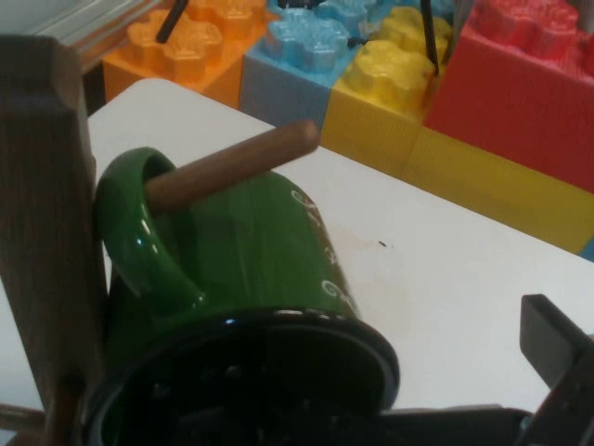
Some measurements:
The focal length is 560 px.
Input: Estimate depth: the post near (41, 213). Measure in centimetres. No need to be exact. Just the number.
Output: 13
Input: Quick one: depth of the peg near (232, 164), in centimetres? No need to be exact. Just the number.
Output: 14
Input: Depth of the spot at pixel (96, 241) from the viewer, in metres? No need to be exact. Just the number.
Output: 0.15
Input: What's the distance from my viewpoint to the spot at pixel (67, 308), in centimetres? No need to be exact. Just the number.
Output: 16
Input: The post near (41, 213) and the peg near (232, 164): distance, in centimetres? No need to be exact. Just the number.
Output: 5
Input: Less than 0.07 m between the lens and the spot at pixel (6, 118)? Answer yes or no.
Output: No
